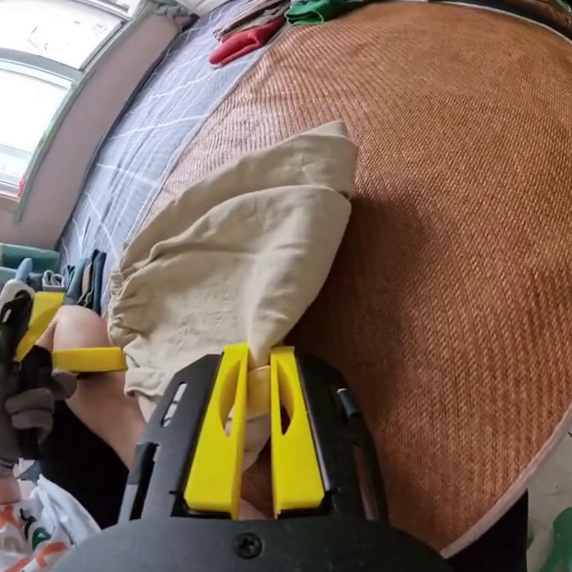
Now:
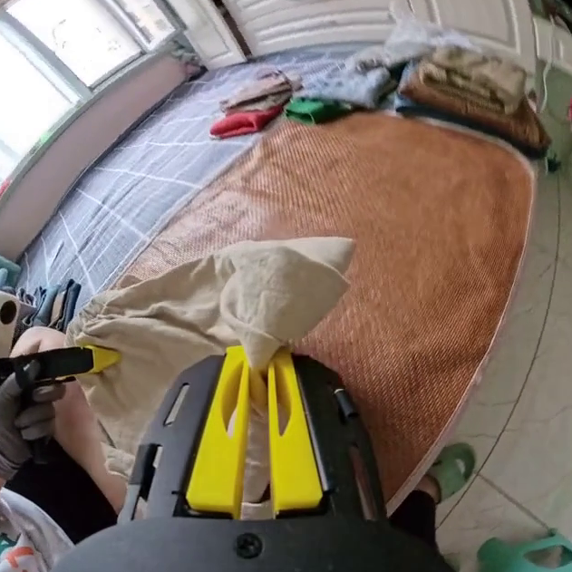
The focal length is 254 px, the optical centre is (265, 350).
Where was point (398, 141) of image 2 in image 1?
[431, 20]
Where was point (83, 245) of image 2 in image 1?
[105, 213]
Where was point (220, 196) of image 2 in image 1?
[229, 115]
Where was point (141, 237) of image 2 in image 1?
[154, 186]
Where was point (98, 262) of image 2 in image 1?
[118, 225]
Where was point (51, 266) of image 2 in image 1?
[82, 243]
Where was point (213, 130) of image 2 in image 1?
[212, 60]
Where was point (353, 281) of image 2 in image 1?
[419, 168]
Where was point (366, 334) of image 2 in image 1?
[456, 242]
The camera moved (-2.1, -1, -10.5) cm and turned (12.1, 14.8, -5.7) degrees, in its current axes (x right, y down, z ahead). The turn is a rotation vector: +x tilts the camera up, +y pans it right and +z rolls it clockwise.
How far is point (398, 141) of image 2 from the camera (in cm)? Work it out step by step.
Same point in image 1: (431, 20)
Lens distortion: too large to triangulate
Estimated depth ≈ 38.2 cm
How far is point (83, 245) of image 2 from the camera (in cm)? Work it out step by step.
Same point in image 1: (105, 213)
Lens distortion: too large to triangulate
Estimated depth ≈ 73.9 cm
